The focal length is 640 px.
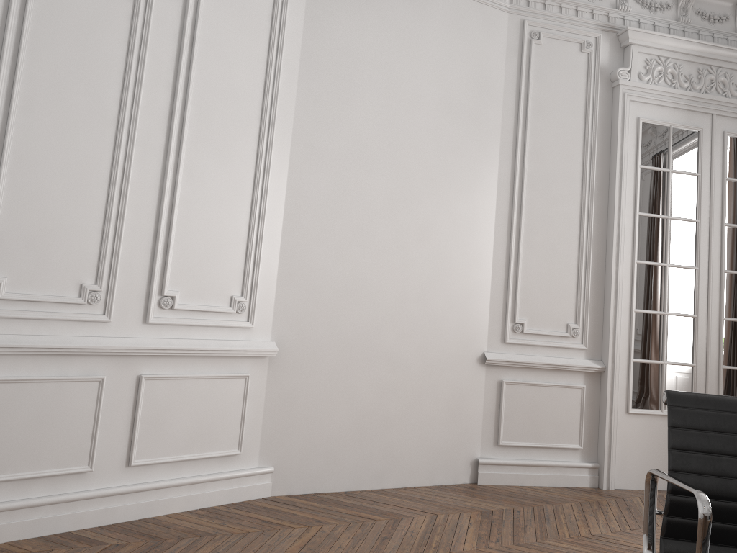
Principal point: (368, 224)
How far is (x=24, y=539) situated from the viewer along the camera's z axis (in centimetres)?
258

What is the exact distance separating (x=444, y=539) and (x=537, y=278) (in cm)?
186

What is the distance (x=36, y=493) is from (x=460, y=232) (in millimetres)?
2668

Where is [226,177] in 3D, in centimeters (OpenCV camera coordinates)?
(-74, -25, 330)

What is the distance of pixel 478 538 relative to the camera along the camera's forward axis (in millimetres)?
3050

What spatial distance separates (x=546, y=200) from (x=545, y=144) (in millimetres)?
388

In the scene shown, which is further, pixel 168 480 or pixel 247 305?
pixel 247 305

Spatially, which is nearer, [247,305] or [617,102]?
[247,305]

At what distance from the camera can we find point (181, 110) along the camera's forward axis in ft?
10.3

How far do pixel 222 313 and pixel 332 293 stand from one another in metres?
0.67

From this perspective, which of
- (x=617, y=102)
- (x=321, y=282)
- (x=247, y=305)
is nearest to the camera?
(x=247, y=305)

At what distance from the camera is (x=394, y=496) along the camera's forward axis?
3.59m

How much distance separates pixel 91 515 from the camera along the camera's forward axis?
9.07 ft

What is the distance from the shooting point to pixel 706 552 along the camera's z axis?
1.22 m

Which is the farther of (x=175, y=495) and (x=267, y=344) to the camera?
(x=267, y=344)

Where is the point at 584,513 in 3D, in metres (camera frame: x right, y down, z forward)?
(1.22, 1.63, 3.58)

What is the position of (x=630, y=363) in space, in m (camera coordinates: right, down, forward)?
(1.75, 0.93, 4.26)

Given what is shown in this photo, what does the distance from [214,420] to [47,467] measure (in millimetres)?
782

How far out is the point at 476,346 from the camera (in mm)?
4091

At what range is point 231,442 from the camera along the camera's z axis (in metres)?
3.26

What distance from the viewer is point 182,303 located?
3.11m

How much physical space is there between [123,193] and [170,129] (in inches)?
15.7

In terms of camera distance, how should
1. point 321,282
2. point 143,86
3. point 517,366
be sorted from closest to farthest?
point 143,86 → point 321,282 → point 517,366
